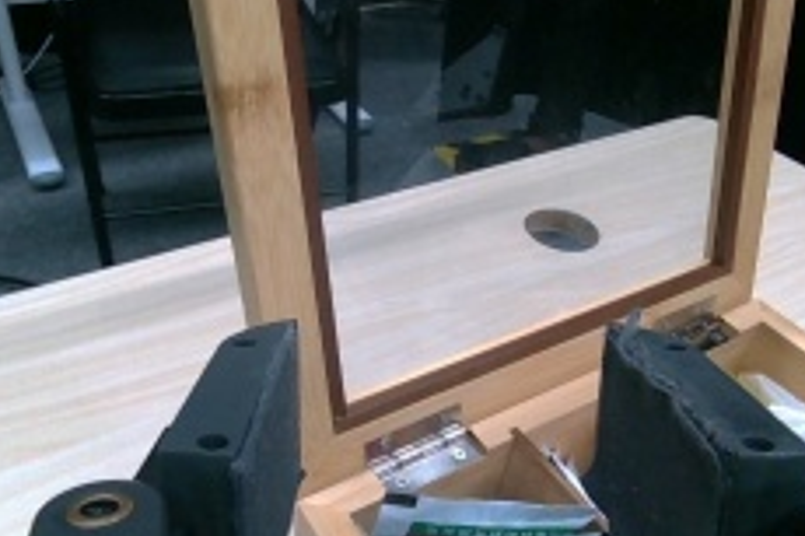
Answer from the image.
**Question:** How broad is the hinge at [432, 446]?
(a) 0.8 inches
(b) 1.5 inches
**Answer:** a

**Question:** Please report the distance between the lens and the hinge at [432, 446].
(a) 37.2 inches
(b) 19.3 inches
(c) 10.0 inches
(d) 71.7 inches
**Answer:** c

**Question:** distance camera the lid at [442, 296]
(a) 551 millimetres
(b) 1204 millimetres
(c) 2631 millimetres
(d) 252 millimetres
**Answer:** d

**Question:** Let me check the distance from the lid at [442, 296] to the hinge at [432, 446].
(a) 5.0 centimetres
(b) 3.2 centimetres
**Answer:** a

